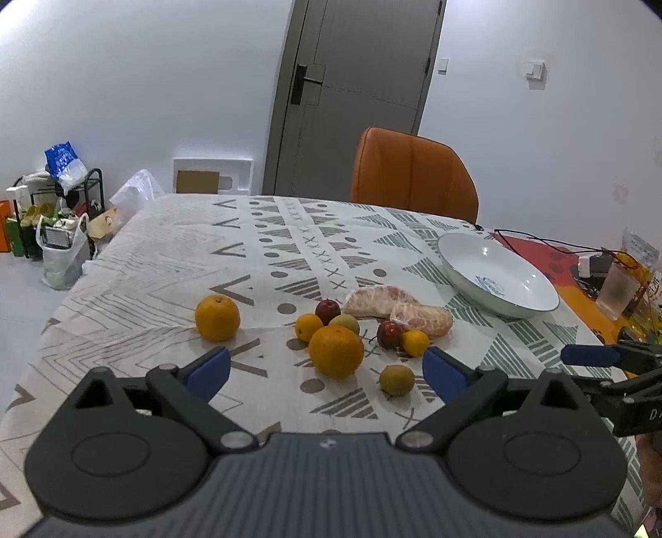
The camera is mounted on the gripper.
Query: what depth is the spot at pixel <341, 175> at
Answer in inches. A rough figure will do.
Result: 70 in.
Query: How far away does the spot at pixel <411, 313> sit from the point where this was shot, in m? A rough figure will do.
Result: 0.29 m.
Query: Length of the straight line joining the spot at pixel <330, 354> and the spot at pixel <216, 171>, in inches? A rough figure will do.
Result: 63 in.
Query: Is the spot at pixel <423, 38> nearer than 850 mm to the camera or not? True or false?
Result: False.
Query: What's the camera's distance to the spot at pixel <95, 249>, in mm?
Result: 1320 mm.
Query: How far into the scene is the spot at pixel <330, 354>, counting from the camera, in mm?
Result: 223 mm.
